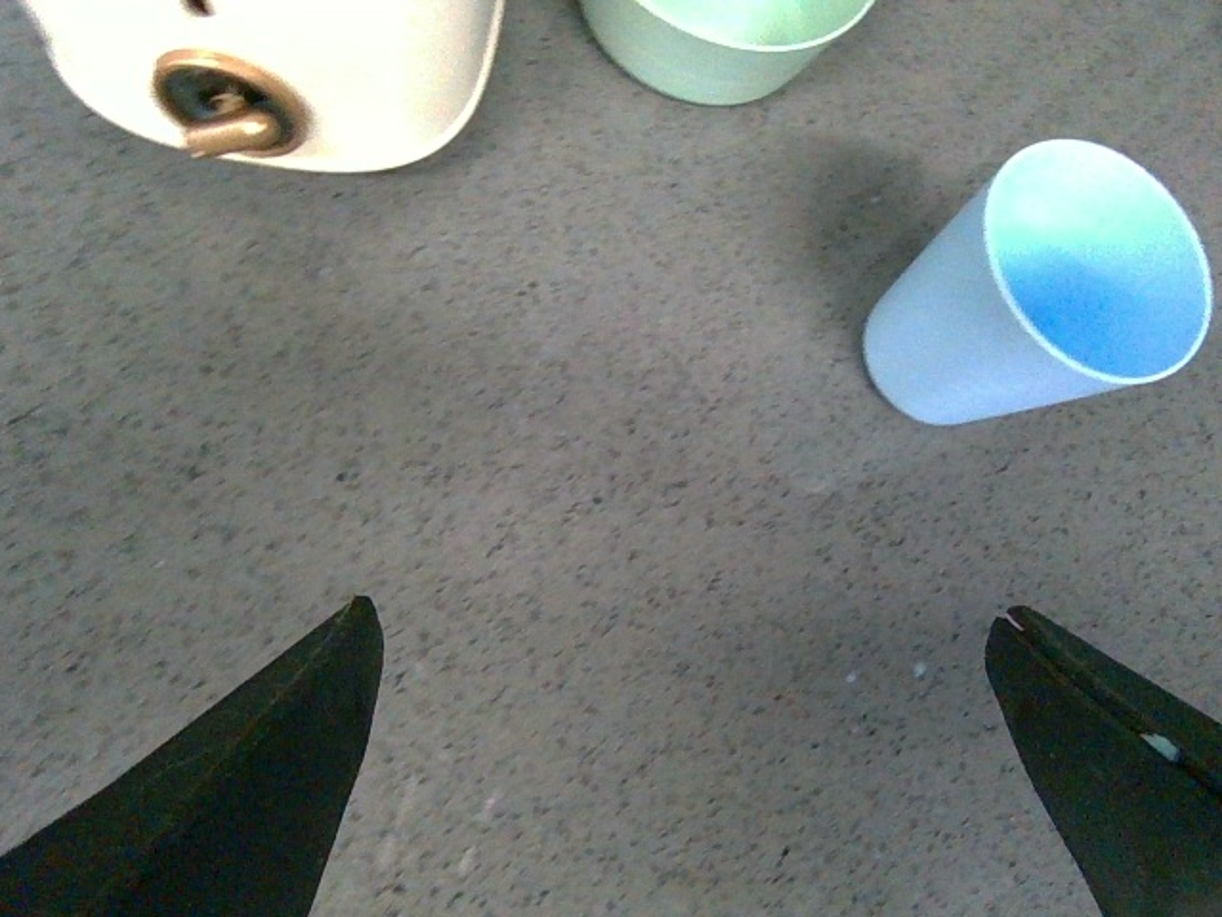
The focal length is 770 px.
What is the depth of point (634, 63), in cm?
28.5
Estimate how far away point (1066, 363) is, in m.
0.21
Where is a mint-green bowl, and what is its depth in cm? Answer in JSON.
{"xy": [707, 52], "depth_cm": 26.4}
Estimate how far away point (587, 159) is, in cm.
28.5
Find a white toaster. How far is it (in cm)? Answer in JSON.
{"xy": [291, 85], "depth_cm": 20.2}
